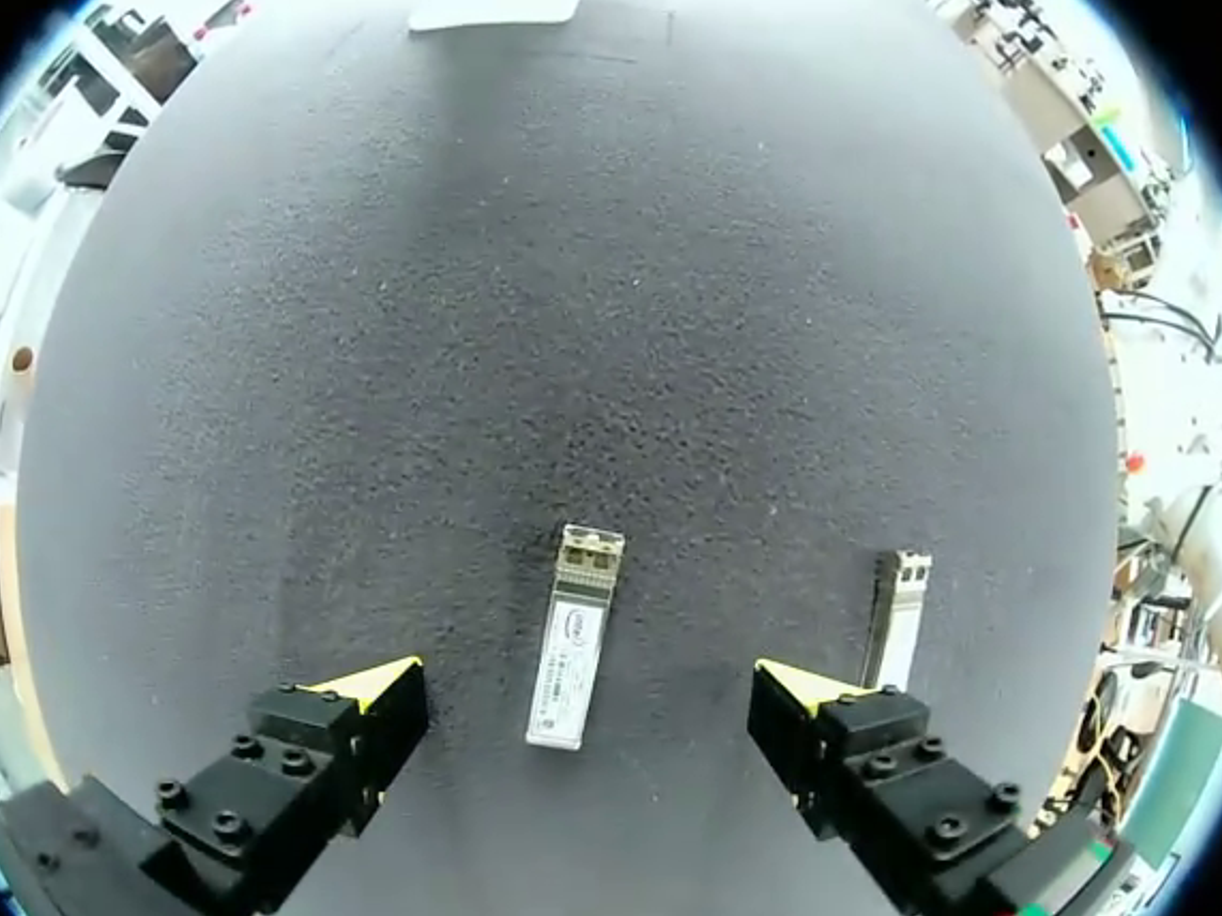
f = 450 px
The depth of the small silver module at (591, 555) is 101 millimetres.
